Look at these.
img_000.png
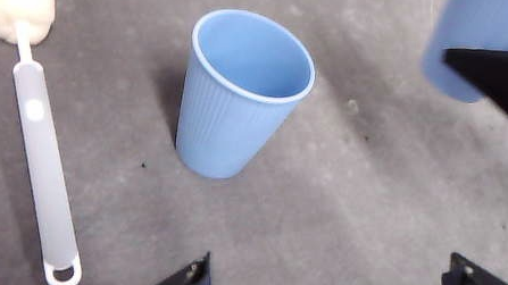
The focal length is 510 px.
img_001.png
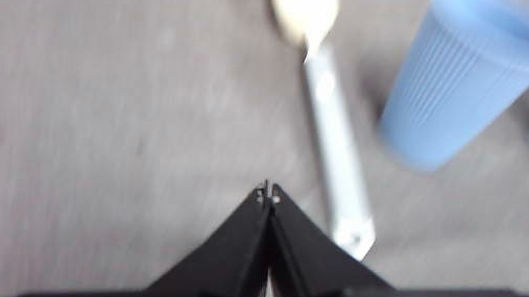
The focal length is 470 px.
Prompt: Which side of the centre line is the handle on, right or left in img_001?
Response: Right.

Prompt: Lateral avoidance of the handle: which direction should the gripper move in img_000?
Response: Right.

